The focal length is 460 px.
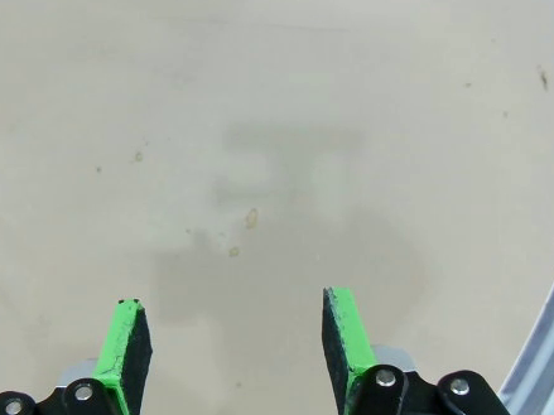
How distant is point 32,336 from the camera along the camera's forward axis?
0.266 metres

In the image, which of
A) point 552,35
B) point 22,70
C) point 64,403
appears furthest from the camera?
point 552,35

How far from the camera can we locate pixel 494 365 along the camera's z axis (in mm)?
293

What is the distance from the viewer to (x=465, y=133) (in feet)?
0.900

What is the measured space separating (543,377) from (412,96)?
0.391 metres

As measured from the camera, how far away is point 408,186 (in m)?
0.275

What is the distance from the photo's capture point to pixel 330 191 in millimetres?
271

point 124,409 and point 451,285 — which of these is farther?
point 451,285

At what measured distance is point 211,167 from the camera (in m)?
0.265

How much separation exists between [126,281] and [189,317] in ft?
0.146

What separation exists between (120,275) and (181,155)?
0.082 meters

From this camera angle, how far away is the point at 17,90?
9.86 inches

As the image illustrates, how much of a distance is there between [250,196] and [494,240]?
0.537 ft

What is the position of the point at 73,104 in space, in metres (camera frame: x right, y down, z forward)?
(-0.122, -0.064, 0.254)

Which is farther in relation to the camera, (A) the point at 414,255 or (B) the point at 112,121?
(A) the point at 414,255

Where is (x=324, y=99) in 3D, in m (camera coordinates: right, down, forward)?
(0.029, -0.064, 0.266)

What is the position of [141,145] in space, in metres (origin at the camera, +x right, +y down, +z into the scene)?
(-0.079, -0.037, 0.260)

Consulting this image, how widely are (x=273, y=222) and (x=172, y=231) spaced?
0.060 meters

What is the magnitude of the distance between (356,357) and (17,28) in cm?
27.7

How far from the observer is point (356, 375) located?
0.104 metres

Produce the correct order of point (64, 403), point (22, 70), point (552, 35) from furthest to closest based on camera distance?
point (552, 35) → point (22, 70) → point (64, 403)

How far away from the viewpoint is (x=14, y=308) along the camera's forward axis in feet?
0.863
